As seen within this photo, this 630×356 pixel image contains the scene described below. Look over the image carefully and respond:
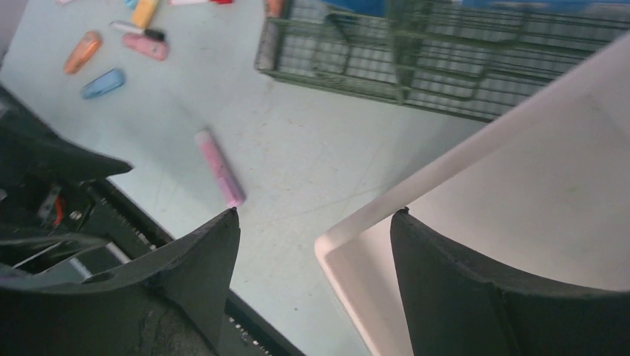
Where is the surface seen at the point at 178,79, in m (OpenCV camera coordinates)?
(-0.206, -0.146, 0.472)

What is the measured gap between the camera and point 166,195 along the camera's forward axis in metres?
0.482

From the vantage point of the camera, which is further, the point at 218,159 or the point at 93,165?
the point at 218,159

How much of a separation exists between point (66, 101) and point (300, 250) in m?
0.481

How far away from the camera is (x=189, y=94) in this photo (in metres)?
0.466

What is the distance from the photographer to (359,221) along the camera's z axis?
0.169 m

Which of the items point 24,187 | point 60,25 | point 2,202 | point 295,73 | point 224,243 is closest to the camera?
point 224,243

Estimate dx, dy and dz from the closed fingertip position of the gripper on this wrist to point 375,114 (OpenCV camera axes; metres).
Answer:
(0.071, -0.094, 0.238)

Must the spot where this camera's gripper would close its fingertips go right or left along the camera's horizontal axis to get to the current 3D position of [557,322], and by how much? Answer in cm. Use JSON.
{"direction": "right", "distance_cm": 3.9}

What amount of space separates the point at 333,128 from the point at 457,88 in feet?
0.488

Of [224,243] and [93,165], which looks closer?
[224,243]

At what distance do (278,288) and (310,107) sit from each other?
0.243 meters

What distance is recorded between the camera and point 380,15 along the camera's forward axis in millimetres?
317

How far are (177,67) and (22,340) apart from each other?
1.630 ft

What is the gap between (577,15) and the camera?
1.062 ft

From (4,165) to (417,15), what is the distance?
1.448ft

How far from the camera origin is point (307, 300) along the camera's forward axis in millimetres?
418

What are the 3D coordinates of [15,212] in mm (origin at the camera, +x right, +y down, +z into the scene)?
(-292, 33, 306)

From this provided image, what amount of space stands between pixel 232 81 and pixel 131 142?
0.198 metres

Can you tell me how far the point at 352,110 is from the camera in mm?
396

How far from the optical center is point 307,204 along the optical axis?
0.415m

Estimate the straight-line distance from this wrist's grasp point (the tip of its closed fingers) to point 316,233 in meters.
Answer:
0.268

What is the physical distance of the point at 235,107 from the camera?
1.459 feet

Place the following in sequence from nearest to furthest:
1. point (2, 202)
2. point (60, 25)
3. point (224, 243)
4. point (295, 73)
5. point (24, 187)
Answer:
point (224, 243), point (2, 202), point (24, 187), point (295, 73), point (60, 25)

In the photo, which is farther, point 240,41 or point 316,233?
point 240,41

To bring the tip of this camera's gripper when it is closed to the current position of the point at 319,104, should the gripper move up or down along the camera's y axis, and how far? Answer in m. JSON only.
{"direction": "up", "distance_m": 0.111}

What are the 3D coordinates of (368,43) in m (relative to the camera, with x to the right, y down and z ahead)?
(0.062, -0.163, 0.385)
